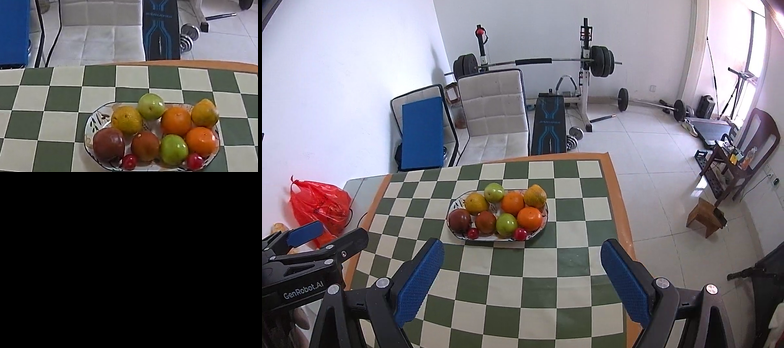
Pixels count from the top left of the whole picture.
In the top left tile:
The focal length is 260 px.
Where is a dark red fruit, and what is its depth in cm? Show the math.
Location: (109, 144)
Edges: (104, 128), (113, 160)
Apparent span = sqrt((113 - 104)**2 + (160 - 128)**2) = 33 px
True span ~ 5.9 cm
Distance = focal length * true span / apparent span = 260 * 5.9 / 33 = 46.5 cm
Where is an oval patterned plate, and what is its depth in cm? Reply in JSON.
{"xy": [99, 120], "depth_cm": 54.7}
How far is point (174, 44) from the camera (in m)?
1.609
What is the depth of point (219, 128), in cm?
55.6
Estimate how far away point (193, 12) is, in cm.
207.6
